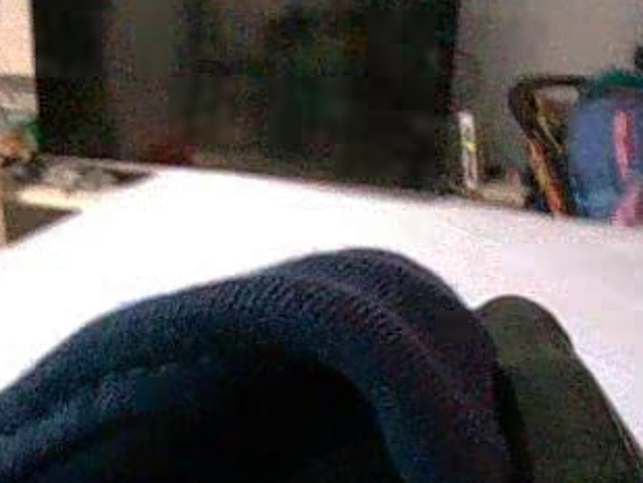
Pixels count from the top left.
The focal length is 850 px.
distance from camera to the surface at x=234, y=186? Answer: 0.887 meters
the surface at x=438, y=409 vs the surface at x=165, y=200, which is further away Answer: the surface at x=165, y=200
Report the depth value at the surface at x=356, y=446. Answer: 0.065 meters
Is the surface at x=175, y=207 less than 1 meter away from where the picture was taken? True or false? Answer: true
